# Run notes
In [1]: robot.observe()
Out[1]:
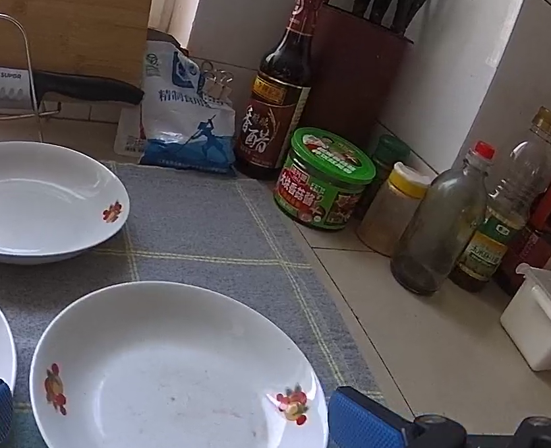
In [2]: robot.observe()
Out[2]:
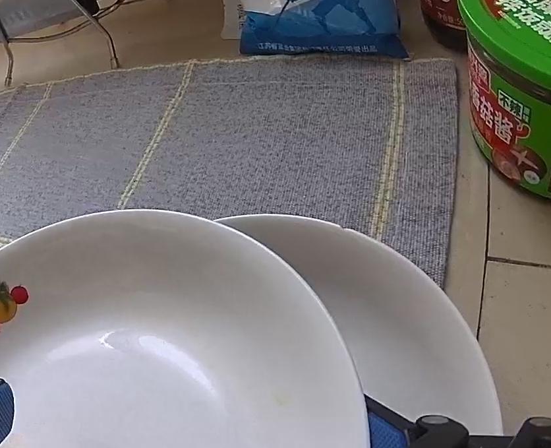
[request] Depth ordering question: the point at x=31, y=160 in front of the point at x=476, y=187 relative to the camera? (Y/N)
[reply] N
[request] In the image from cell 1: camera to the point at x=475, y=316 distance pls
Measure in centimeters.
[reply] 53.9 cm
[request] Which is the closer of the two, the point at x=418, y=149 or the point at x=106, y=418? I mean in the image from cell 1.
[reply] the point at x=106, y=418
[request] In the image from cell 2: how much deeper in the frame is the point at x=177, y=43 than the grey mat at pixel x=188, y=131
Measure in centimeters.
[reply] 6.7 cm
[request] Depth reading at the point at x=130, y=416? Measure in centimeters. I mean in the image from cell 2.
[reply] 14.8 cm
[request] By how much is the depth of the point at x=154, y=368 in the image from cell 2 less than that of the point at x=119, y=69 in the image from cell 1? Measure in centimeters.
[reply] 37.2 cm
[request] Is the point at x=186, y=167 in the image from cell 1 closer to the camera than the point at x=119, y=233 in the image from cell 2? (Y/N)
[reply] N
